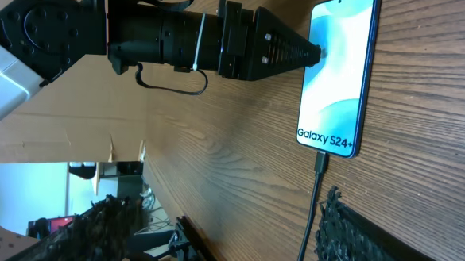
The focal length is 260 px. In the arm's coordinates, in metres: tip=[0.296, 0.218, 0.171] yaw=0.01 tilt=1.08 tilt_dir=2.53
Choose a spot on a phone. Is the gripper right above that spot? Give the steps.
Phone: pixel (344, 17)
Spot straight below the gripper: (430, 178)
Gap right in the image ≈ -0.056 m
Gap up in the image ≈ 0.151 m
Image right, in the arm's axes = (cos(yaw), sin(yaw)) = (cos(0.01), sin(0.01)) = (1.000, 0.010)
Image up, in the arm's axes = (-sin(yaw), cos(yaw)) = (-0.010, 1.000)
Move = gap right × image right + gap up × image up = -0.056 × (1.000, 0.010) + 0.151 × (-0.010, 1.000) = (-0.058, 0.150) m
New position = tip + move = (0.296, 0.218) + (-0.058, 0.150) = (0.238, 0.368) m
Distance to move = √((-0.058)² + 0.150²) = 0.161 m
Lined up (within 0.02 m)? 0.161 ≥ 0.02, so no
